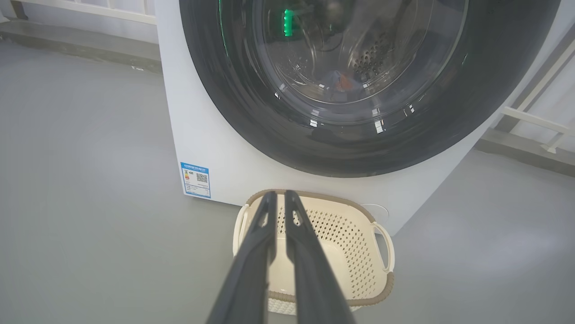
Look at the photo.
How far is the basket near (342, 233) from me, looking through this camera, in millimeters? No need to be exact. Tell me briefly.

Its depth is about 544 millimetres.

Which is nearer to us in this shot, point (114, 264) or point (120, 198)? Tell me briefly.

Point (114, 264) is nearer the lens.

Measured from the camera, is point (439, 308) farther than point (261, 75)? Yes or no?

Yes

Figure out whether point (261, 135) or point (510, 114) is nearer the camera. Tell me briefly.

Point (261, 135) is in front.

Now find how far the basket near (342, 233) is from point (120, 198). Give it in millimeters. No need to be exact. Tell me briefly.

About 579 millimetres apart.

Q: distance between point (517, 67) and point (114, 264), in millimeters? No need to be exact. Tell me briefly.

Close to 758 millimetres.

If you measured straight from point (510, 114) to point (261, 75) with a ruler, what would you get, in millimeters? No need to be exact. Tell me briefly.

Just about 1623 millimetres.

Point (517, 67) — depth, in millimeters? No need to be exact. Tell me briefly.

It's about 275 millimetres away.

